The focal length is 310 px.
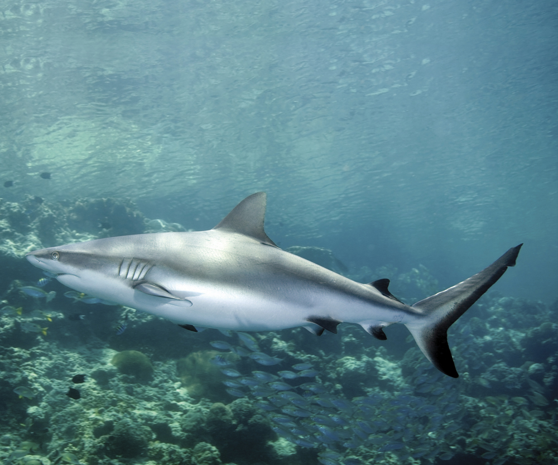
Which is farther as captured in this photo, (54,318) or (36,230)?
(36,230)

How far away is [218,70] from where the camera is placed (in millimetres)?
17094

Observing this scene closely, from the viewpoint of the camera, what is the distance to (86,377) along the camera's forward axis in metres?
7.41

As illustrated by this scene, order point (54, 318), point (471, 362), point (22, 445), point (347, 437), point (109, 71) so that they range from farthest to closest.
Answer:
point (109, 71) → point (471, 362) → point (54, 318) → point (347, 437) → point (22, 445)

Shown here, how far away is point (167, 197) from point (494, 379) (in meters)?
30.7

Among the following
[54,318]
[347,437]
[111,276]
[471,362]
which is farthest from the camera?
[471,362]

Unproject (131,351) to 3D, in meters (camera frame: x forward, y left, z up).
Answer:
(8.49, 4.00, -3.25)

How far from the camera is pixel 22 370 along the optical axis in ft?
23.0

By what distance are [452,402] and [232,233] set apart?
9.27 m

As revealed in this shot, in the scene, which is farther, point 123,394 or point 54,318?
point 54,318

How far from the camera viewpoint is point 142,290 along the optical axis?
2086 millimetres

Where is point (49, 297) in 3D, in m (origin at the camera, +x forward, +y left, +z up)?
(9.82, 7.21, -2.06)

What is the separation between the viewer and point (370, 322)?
8.52 feet

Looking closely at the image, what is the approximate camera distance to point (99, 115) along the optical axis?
1906 centimetres

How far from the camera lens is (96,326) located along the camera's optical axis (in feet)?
32.8

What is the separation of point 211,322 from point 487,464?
330 inches

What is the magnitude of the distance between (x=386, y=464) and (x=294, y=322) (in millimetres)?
6983

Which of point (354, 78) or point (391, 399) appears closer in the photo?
point (391, 399)

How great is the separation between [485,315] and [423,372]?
20.0 meters

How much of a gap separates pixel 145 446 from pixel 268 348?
5.24 metres

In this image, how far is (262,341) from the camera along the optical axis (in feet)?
34.4

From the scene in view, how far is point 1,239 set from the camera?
42.1ft

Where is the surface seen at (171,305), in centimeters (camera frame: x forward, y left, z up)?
(228, 79, -54)
